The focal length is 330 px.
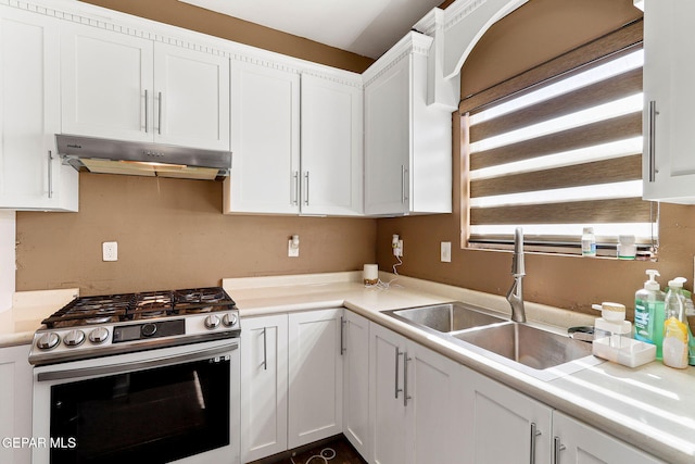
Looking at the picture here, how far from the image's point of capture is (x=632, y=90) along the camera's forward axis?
4.24 feet

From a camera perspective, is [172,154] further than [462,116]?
No

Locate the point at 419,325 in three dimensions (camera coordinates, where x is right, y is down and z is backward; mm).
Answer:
(318, 411, -1468)

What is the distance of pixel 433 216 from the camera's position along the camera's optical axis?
2248 mm

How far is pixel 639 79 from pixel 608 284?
0.79m

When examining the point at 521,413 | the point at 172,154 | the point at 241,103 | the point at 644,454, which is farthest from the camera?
the point at 241,103

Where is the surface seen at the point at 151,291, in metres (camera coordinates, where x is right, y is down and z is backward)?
(-1.23, 0.38, -2.10)

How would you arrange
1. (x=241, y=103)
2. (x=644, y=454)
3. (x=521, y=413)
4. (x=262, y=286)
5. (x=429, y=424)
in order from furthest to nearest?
(x=262, y=286)
(x=241, y=103)
(x=429, y=424)
(x=521, y=413)
(x=644, y=454)

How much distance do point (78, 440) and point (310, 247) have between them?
1.66 metres

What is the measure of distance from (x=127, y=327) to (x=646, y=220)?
2.16 meters

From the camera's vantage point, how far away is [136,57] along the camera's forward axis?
177 centimetres

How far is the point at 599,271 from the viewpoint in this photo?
137 centimetres

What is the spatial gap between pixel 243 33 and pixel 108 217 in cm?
154

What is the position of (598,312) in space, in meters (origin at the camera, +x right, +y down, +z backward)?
(1.03, 0.33, -1.37)

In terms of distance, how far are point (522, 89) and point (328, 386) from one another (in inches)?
76.6

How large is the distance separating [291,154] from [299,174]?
135 millimetres

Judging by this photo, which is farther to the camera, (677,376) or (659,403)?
(677,376)

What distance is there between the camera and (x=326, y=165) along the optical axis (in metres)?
2.31

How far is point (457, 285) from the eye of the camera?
2.05 meters

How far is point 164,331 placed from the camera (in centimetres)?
152

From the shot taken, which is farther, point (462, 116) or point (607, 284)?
point (462, 116)

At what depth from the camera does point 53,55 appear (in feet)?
5.31

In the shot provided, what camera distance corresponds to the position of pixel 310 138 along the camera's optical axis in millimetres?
2240
